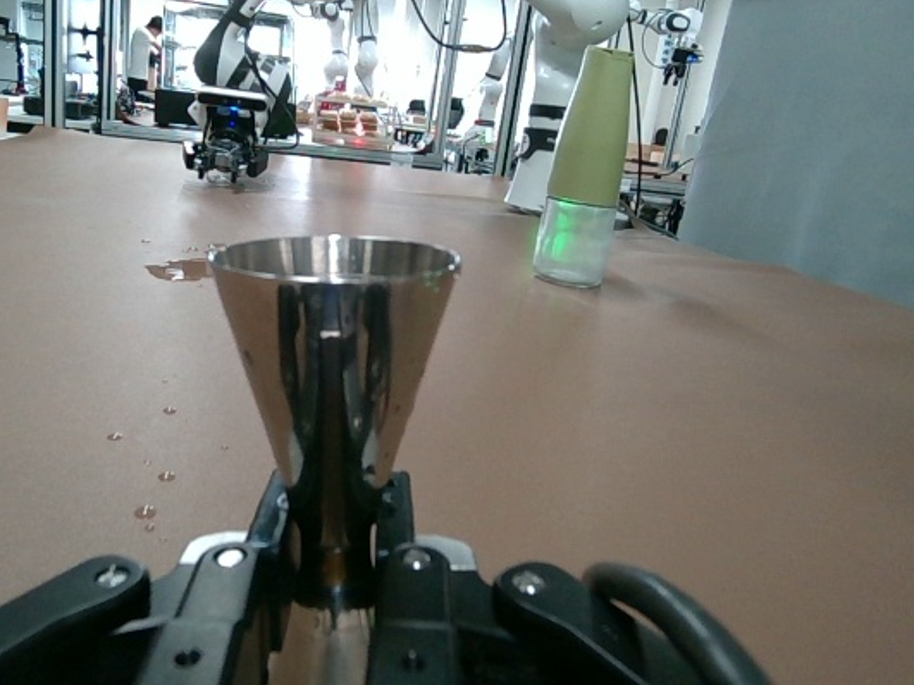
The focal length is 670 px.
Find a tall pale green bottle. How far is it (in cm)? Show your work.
Location: (587, 169)
Edges: (555, 159), (622, 174)
Size in pixels = √((622 - 555)² + (174 - 159)²) = 69 px
Physical size ≈ 6.6 cm
Depth = focal length · physical size / size in pixels = 670 · 6.6 / 69 = 64.1 cm
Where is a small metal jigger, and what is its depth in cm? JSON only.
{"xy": [334, 315], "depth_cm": 10.0}
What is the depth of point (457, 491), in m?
0.28
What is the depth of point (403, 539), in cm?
13.2
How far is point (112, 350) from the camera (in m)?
0.38
